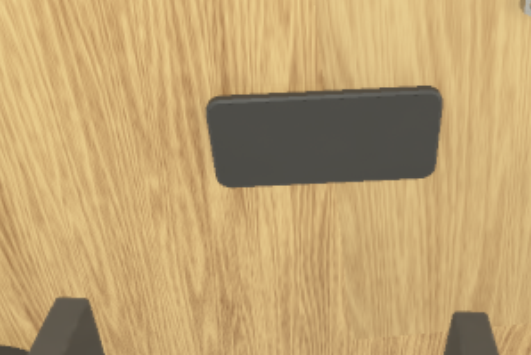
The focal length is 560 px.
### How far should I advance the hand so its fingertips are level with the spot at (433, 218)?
Around 21.7cm

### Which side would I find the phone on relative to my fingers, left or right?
Right

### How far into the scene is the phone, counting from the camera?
Around 34.5cm

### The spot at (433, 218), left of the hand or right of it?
Right

